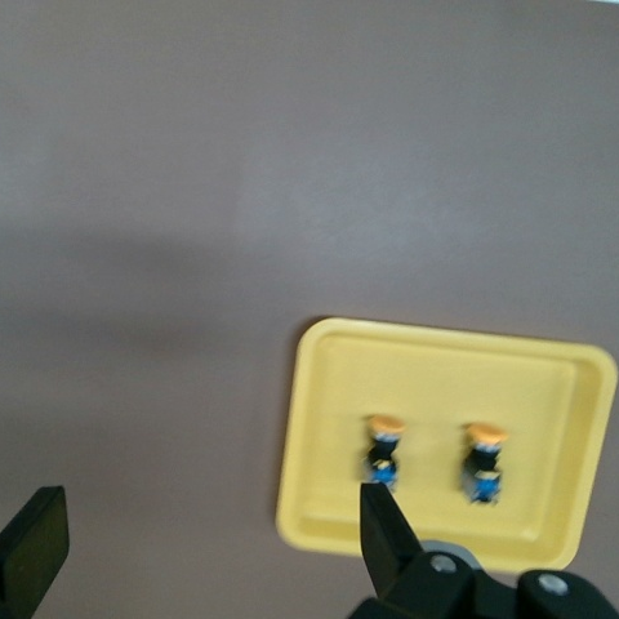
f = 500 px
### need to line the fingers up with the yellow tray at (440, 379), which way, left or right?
right

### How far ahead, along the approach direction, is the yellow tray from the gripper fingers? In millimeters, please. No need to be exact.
378 millimetres

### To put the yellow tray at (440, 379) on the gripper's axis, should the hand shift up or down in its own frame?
down

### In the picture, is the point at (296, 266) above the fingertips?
yes

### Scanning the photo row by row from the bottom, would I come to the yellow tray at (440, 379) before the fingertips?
no

